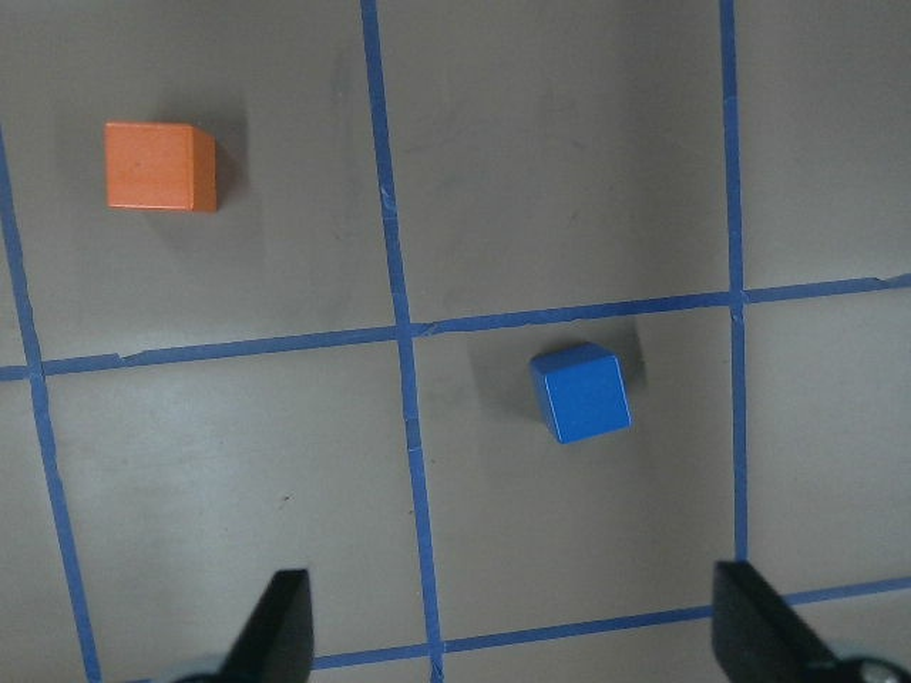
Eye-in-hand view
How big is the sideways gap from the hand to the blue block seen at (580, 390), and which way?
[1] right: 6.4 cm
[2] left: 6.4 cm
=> 1
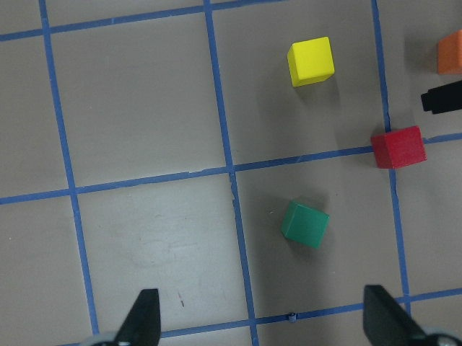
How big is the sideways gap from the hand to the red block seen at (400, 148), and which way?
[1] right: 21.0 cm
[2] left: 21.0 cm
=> 1
